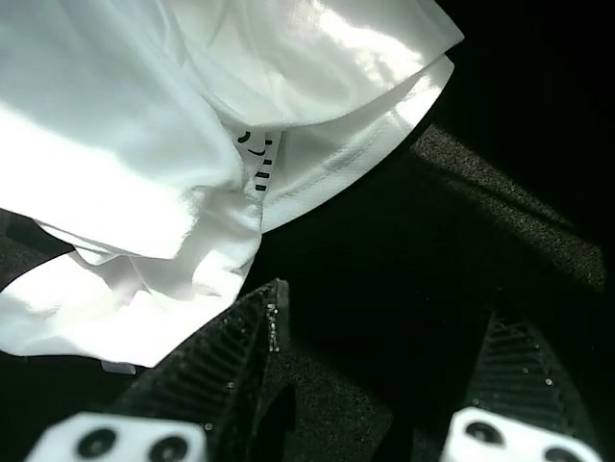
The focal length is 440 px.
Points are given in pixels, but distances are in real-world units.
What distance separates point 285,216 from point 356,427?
108 mm

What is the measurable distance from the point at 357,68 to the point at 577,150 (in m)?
0.115

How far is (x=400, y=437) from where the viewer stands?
0.212m

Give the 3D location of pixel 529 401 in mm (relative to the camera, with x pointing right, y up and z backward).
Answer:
(43, -33, -83)

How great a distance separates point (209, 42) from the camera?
0.202 meters

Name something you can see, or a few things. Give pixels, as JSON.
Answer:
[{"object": "white shirt", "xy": [126, 143]}]

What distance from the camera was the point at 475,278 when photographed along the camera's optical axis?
214 mm

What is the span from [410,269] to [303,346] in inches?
2.58

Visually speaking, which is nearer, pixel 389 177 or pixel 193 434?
pixel 193 434

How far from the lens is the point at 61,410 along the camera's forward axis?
221 millimetres

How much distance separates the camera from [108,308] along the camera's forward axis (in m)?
0.209

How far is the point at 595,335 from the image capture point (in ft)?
0.692

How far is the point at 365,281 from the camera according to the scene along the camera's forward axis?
21.5cm

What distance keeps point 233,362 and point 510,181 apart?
17.2cm

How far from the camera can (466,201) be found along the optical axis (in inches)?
8.45

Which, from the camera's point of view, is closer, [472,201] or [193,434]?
[193,434]

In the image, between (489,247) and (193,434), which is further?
(489,247)

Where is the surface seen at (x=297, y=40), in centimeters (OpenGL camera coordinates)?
(-0.3, 8.3, -19.7)
